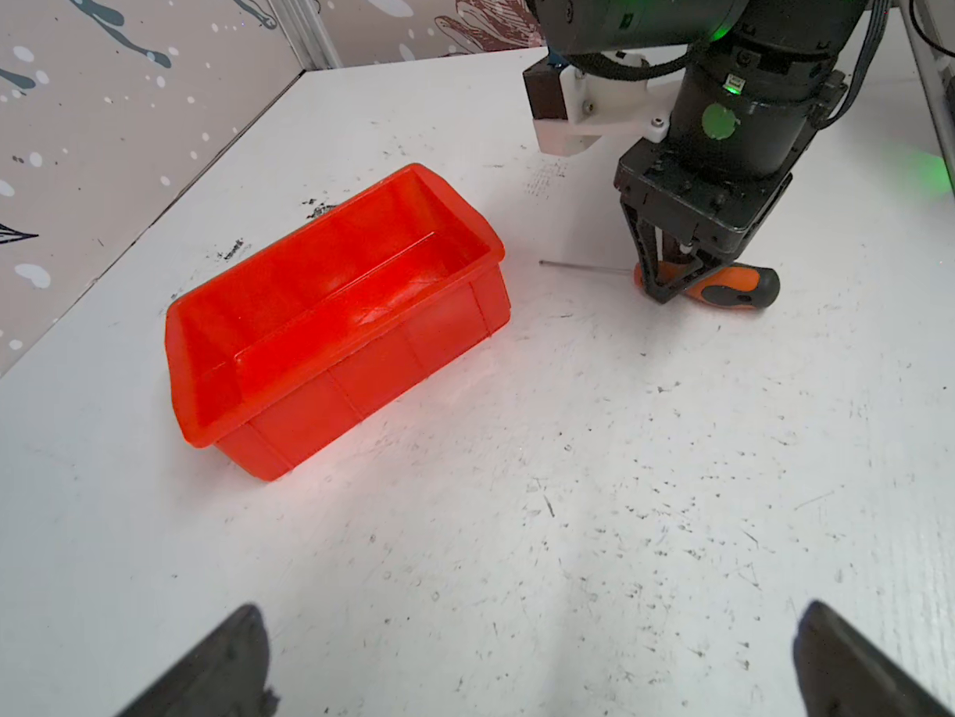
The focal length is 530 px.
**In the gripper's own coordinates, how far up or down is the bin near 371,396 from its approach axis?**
8.7 centimetres down

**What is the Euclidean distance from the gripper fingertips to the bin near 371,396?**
About 23.5 centimetres

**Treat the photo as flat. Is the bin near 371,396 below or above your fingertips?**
Above

